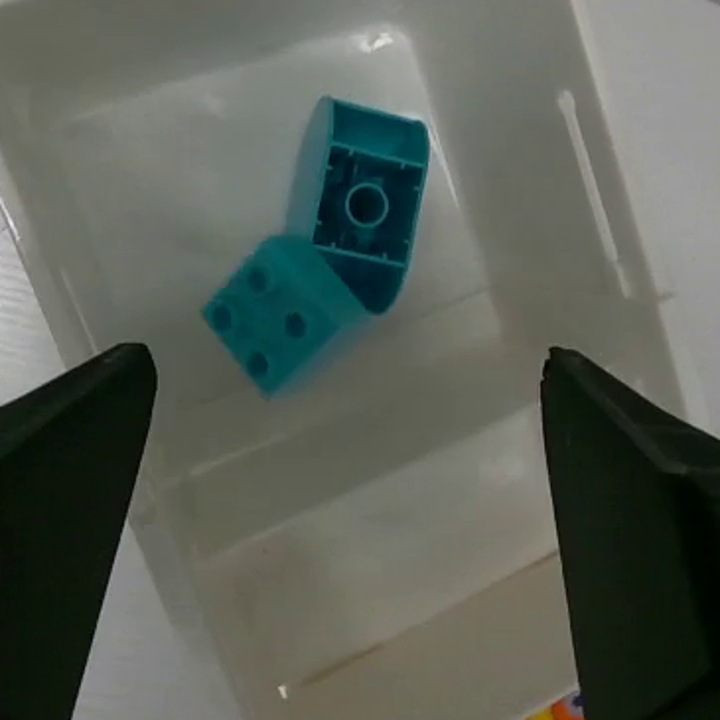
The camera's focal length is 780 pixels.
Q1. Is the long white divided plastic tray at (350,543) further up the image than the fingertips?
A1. no

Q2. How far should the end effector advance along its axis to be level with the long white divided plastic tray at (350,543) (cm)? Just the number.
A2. 2.1

